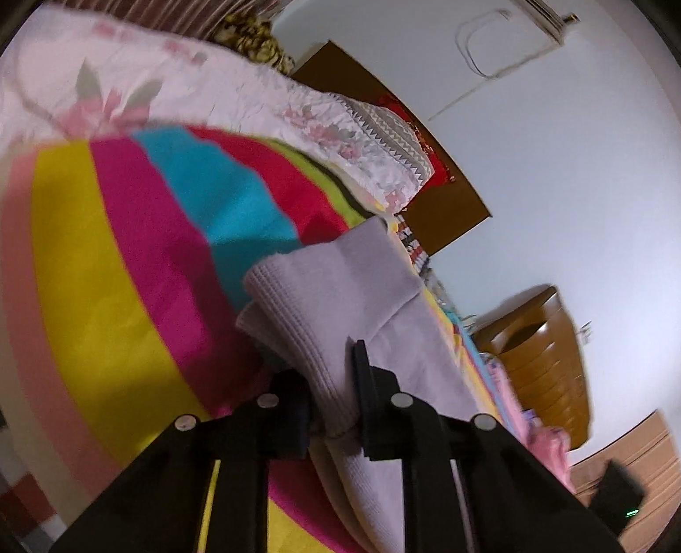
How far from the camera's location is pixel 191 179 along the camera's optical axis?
0.152m

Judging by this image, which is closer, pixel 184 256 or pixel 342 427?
pixel 342 427

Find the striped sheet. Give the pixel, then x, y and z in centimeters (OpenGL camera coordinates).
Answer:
[118,257], at (-10.1, 0.9, -9.3)

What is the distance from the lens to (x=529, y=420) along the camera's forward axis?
1390 mm

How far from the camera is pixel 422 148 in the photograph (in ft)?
4.072

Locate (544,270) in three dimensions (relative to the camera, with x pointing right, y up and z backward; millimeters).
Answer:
(1297, 48, -1371)

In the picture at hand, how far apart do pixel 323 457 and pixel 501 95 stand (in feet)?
6.018

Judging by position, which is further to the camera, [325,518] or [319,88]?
[319,88]

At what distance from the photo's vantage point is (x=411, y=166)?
3.541ft

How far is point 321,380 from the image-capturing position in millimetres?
88

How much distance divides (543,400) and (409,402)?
84.86 inches

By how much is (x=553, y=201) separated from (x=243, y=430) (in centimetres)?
183.9

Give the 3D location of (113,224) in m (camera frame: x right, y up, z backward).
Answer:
(-0.113, 0.027, -0.098)

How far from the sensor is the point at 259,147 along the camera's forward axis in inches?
9.43

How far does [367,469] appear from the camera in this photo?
8.8 cm

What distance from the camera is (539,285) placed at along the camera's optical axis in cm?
140.8

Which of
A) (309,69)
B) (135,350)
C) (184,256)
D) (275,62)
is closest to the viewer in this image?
(135,350)

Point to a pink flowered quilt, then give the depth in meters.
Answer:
(171, 81), 0.249 meters

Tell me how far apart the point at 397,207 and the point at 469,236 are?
0.717 meters
